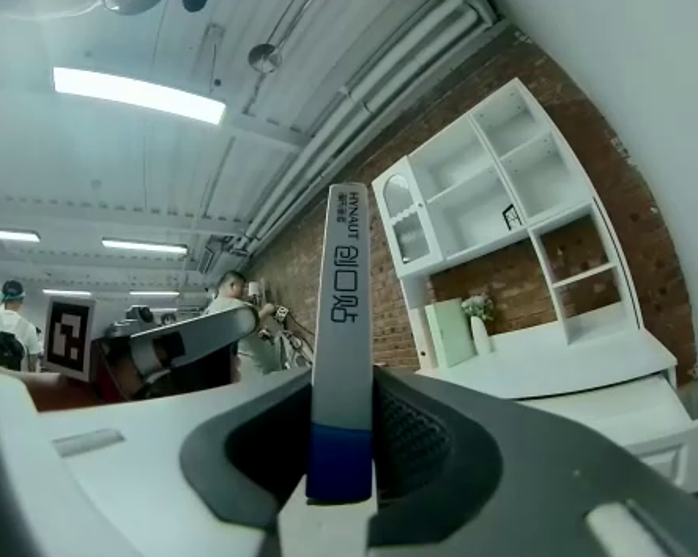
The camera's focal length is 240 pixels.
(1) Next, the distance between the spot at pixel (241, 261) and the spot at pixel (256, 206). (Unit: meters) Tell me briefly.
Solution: Around 1.43 metres, point to point.
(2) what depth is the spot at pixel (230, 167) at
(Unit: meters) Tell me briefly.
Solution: 2.36 metres.
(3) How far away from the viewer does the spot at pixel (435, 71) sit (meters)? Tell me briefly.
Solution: Roughly 1.30 metres.
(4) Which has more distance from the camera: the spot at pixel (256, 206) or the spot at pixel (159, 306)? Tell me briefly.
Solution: The spot at pixel (159, 306), I'd say.
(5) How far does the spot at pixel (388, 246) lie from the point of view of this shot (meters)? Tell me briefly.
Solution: About 1.79 metres from the camera.
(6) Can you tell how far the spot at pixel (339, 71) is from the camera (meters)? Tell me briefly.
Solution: Estimated at 1.51 metres.
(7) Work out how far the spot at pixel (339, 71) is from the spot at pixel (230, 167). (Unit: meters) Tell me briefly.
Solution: approx 1.59 metres
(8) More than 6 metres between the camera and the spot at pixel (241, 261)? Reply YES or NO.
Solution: NO
